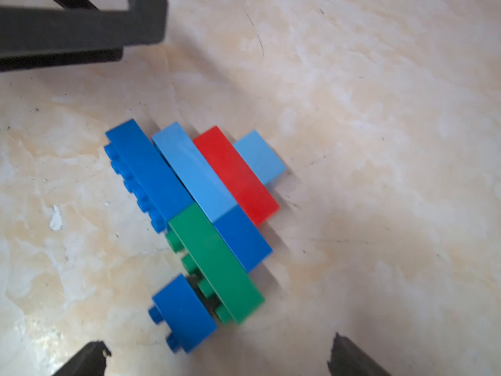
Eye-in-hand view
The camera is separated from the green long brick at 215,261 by 135 millimeters.
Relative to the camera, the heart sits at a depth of 143 millimeters.
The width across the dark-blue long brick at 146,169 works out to 28 millimeters.
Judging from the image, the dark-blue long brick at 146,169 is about 65 millimeters long.
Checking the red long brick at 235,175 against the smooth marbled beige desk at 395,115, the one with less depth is the red long brick.
